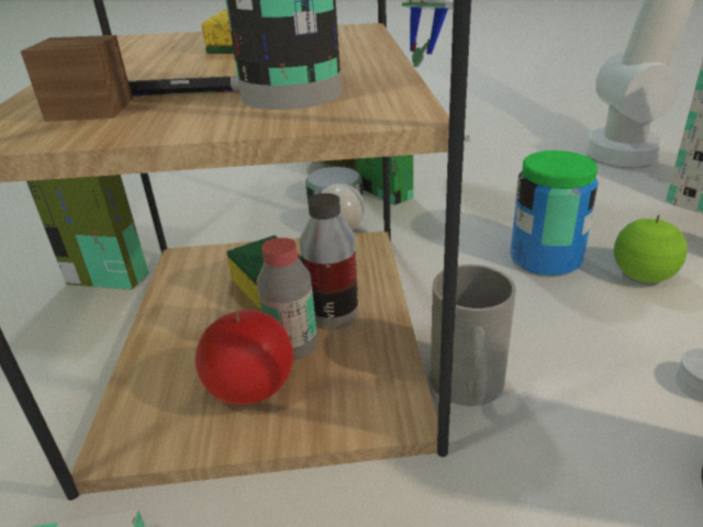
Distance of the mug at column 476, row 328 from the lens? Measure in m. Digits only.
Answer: 0.447
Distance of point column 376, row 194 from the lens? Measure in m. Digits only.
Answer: 0.876
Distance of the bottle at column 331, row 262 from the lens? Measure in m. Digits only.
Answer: 0.538
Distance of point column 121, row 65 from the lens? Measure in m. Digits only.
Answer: 0.375
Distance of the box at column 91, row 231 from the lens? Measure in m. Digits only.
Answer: 0.656
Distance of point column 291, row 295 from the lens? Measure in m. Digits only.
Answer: 0.507
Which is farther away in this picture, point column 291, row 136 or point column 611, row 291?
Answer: point column 611, row 291
